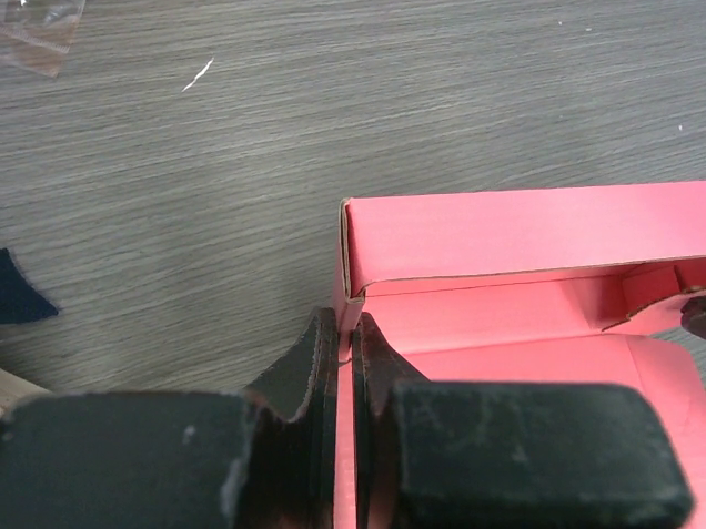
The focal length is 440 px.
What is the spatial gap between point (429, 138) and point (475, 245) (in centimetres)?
16.4

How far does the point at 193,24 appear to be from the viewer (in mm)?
233

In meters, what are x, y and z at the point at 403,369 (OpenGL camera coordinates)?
(0.011, -0.022, -0.092)

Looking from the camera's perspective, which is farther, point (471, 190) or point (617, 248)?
point (471, 190)

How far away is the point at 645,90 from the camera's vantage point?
11.51 inches

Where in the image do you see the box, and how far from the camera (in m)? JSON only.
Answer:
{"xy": [520, 237], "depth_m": 0.102}

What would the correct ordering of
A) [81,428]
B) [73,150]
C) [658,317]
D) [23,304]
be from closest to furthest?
[81,428] → [658,317] → [23,304] → [73,150]

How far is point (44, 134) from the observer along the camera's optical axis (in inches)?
8.09

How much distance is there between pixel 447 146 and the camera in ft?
0.82

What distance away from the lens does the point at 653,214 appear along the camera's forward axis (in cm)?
10.7

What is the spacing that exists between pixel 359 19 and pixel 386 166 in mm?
94

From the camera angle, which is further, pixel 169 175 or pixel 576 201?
pixel 169 175

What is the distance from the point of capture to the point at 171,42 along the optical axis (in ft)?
0.75

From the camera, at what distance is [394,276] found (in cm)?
9.5

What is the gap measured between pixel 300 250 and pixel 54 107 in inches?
5.38

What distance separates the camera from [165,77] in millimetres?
224

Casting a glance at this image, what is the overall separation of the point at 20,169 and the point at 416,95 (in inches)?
8.08

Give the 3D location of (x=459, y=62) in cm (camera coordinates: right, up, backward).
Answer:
(6.5, 12.3, -26.5)
